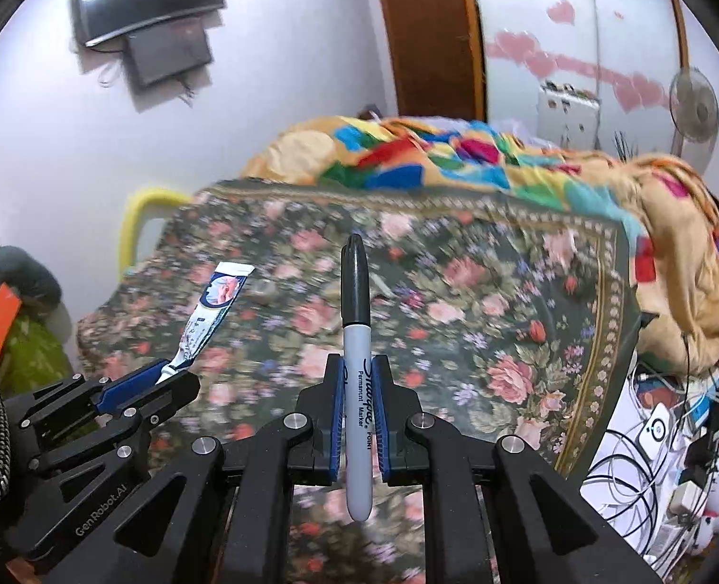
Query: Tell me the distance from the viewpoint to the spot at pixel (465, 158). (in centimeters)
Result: 70.3cm from the camera.
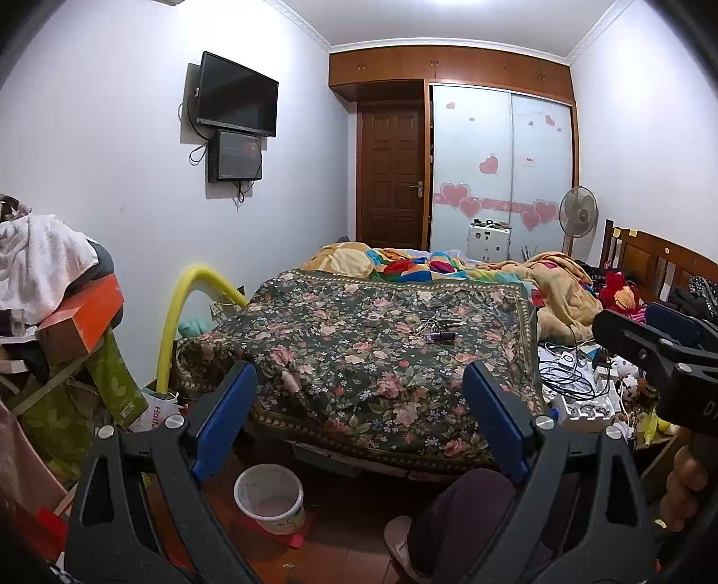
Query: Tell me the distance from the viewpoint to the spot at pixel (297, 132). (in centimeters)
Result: 194.7cm from the camera.
